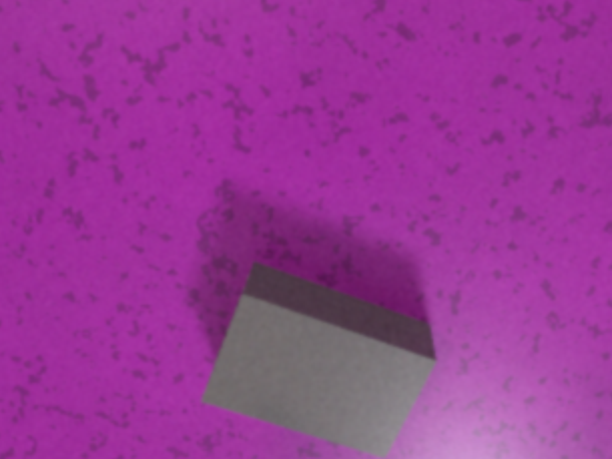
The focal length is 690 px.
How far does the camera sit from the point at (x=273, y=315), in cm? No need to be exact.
~19 cm.
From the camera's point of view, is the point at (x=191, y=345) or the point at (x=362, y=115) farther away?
The point at (x=191, y=345).
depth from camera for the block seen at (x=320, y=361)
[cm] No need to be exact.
~19 cm.
